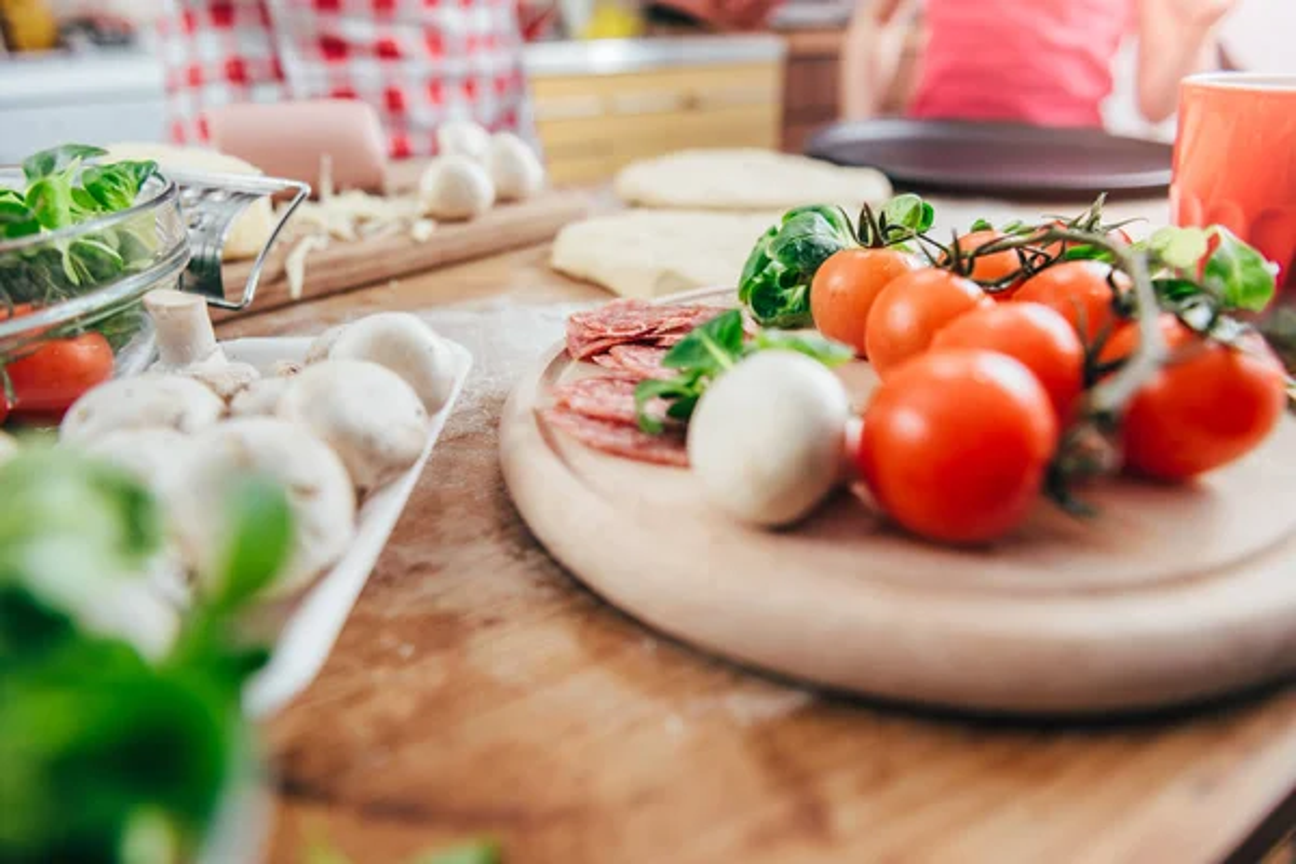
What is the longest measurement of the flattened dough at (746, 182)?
I make the flattened dough at (746, 182) about 8.1 inches.
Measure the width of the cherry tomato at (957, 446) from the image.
I'd estimate 2.3 inches.
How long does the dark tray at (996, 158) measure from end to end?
Approximately 11.1 inches.
